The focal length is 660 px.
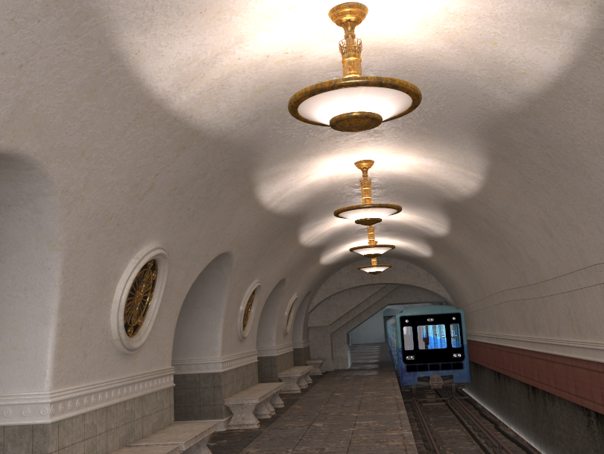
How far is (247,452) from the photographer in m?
9.15

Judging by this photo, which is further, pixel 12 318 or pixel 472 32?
pixel 12 318

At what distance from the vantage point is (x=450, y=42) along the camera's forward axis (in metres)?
5.49

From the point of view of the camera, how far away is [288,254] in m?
14.5

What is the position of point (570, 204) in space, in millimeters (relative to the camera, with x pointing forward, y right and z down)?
(7530, 3083, -253)

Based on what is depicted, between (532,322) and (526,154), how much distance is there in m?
5.73

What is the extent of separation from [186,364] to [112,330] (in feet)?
16.1

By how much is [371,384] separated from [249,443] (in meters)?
9.13

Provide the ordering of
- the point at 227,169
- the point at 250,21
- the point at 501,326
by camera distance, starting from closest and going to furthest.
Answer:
1. the point at 250,21
2. the point at 227,169
3. the point at 501,326

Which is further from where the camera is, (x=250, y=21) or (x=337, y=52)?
(x=337, y=52)

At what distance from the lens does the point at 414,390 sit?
71.0 ft

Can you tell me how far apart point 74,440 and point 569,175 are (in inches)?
217

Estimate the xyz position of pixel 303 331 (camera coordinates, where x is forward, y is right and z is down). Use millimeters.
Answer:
(23417, 43, 3671)

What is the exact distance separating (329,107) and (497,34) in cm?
152

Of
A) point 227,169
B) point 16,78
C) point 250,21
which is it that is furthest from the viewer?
point 227,169

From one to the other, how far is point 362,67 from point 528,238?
16.4 feet

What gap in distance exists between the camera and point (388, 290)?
25.3 metres

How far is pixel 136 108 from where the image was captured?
517cm

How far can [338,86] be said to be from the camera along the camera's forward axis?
4.52m

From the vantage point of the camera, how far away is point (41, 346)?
5649 mm

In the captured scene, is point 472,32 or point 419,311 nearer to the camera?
point 472,32

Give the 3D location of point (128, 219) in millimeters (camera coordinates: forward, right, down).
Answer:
(6385, -1662, -76)

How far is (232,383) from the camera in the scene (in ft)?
39.9
